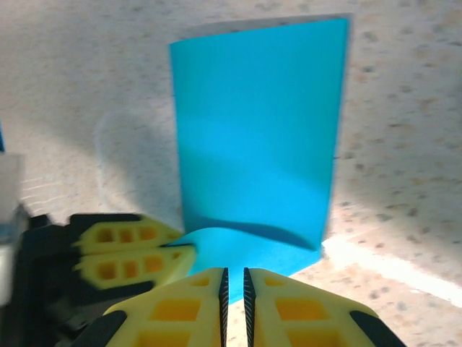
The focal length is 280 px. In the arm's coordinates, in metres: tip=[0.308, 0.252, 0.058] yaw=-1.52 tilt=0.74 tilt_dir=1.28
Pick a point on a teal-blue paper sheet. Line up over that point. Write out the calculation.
Teal-blue paper sheet: pixel (258, 92)
Where the gripper would land: (306, 232)
Offset right in the picture ≈ -0.027 m
Offset up in the picture ≈ 0.062 m
Picture right, in the arm's axes = (cos(yaw), sin(yaw)) = (cos(-1.52), sin(-1.52)) = (0.051, -0.999)
Picture up, in the arm's axes = (-sin(yaw), cos(yaw)) = (0.999, 0.051)
Move = offset right · picture right + offset up · picture up = -0.027 · (0.051, -0.999) + 0.062 · (0.999, 0.051) = (0.061, 0.030) m
Goal = tip + move = (0.308, 0.252) + (0.061, 0.030) = (0.369, 0.282) m
Length of the move = √(0.061² + 0.030²) = 0.068 m
Lined up before moving (within 0.02 m)? 0.068 ≥ 0.02, so no
